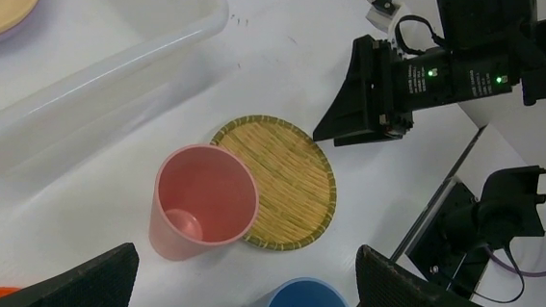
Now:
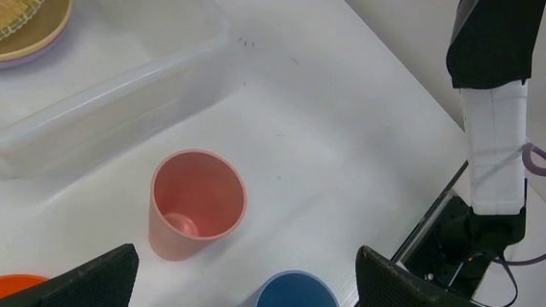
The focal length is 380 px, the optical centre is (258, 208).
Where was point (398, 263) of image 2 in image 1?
[400, 258]
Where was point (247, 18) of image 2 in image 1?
out of view
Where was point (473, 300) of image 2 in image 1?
[476, 295]
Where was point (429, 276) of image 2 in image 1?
[435, 269]
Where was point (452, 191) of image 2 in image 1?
[455, 178]
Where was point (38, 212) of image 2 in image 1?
[16, 215]
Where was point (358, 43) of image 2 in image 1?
[358, 20]
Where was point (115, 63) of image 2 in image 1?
[96, 44]
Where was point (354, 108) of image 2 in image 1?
hidden
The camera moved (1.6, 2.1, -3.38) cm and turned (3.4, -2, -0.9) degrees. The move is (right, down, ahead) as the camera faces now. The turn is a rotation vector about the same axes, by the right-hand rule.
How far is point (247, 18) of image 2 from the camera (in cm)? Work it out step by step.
In image 1: out of view, so can't triangulate
Estimated depth ≈ 62.9 cm
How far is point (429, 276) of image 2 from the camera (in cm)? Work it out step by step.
In image 1: (435, 269)
Lens distortion: small
With the camera's turn undone = (435, 269) rotated by (-3.4, 2, 0.9) degrees = (452, 297)
Parallax in x = 452 − 429 = 23 px
Pixels from centre = 452 − 258 = 194 px
Depth = (focal length × move right − pixels from centre × move ahead) / parallax = (380 × 1.6 − 194 × (-3.38)) / 23 = (608 − (-655.72)) / 23 = 1263.72 / 23 = 54.9 cm
